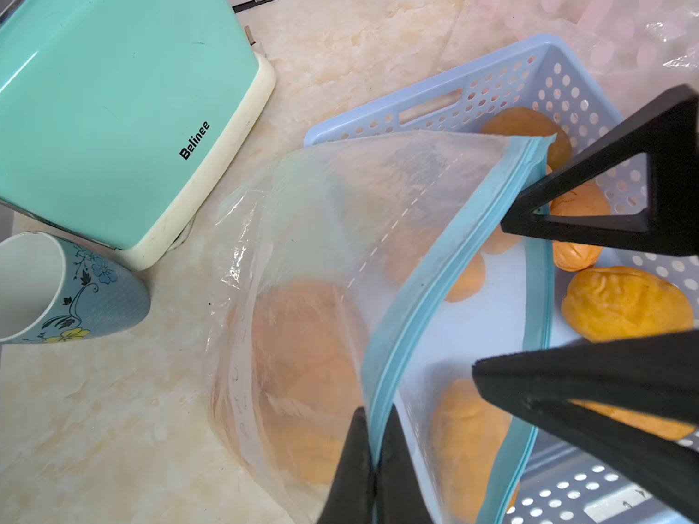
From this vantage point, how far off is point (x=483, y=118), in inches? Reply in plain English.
The distance between the lens and point (x=483, y=118) is 12.8 in.

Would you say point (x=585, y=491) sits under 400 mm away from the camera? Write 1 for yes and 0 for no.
1

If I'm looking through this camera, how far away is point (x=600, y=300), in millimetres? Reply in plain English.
The distance between the lens and point (x=600, y=300) is 232 mm.

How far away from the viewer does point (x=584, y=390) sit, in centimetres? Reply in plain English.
Point (x=584, y=390) has a depth from the camera of 7.0 cm.

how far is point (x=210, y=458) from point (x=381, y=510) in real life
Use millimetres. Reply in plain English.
Point (x=381, y=510) and point (x=210, y=458) are 295 mm apart.

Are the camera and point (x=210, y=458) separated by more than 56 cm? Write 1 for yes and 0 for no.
0

